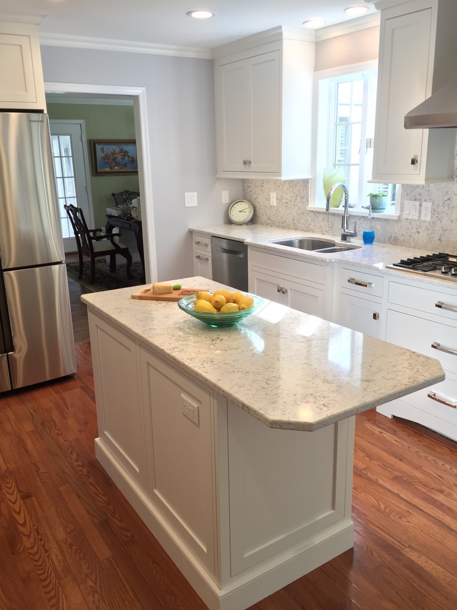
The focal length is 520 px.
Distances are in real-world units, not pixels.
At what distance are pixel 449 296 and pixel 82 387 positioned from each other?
2.50m

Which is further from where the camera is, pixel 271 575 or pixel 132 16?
pixel 132 16

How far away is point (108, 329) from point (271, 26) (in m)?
2.62

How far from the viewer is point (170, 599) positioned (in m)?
1.88

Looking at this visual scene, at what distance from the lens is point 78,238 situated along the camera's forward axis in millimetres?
7211

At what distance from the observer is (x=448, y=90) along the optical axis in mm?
2629

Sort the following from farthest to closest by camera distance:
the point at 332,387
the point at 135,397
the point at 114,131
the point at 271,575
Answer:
the point at 114,131 → the point at 135,397 → the point at 271,575 → the point at 332,387

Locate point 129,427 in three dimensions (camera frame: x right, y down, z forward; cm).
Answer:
(-45, 55, 236)

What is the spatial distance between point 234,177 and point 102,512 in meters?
3.13

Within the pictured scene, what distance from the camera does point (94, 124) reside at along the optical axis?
8578mm

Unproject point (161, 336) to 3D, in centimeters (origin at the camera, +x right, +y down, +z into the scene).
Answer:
(-25, 12, 193)

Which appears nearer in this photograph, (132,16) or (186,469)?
(186,469)

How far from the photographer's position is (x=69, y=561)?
6.83 ft

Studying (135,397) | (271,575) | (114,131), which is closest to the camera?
(271,575)

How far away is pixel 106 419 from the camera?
265 cm

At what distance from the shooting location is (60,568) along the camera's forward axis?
205 centimetres

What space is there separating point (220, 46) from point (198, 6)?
1245 millimetres

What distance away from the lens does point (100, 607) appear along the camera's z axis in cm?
186

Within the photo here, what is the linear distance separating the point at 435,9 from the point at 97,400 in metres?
2.73

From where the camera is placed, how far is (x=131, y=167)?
896 cm

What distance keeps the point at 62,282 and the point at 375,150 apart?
2264mm

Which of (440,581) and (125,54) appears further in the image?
(125,54)

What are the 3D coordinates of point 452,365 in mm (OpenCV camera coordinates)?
(1174, 315, 2730)
